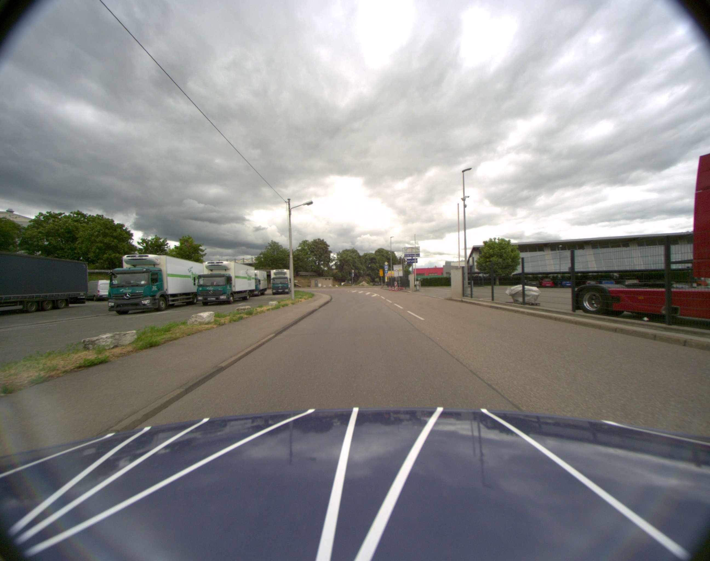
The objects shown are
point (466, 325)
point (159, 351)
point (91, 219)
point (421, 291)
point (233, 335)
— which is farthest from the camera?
point (91, 219)

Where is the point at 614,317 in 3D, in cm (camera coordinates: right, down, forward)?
(793, 104, 765)

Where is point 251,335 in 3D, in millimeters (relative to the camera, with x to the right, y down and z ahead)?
(-3311, 1648, 7889)

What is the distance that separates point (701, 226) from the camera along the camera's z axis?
545cm

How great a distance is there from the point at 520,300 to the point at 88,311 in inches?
1122

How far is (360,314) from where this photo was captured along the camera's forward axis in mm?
13246

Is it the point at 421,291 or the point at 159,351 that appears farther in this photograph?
the point at 421,291

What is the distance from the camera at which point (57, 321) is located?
1436cm

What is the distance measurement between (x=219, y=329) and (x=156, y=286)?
12403mm

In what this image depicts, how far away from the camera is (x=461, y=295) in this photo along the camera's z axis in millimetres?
17124

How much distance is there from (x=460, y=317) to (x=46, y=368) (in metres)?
11.8

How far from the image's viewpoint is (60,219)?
4398cm

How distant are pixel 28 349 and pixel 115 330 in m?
2.79

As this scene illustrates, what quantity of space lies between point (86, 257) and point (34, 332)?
5298cm

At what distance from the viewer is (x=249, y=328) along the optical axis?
9141 millimetres

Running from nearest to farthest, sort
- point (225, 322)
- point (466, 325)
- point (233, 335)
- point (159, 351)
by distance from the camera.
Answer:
point (159, 351), point (233, 335), point (466, 325), point (225, 322)

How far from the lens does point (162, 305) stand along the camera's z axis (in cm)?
1729

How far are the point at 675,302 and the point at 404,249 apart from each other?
59448 mm

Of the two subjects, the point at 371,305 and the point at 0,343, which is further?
the point at 371,305

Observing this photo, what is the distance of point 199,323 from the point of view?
8717mm

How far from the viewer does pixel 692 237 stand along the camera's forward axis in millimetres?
5481

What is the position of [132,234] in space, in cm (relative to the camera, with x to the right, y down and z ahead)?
(-3892, -841, 4341)

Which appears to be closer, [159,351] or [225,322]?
[159,351]
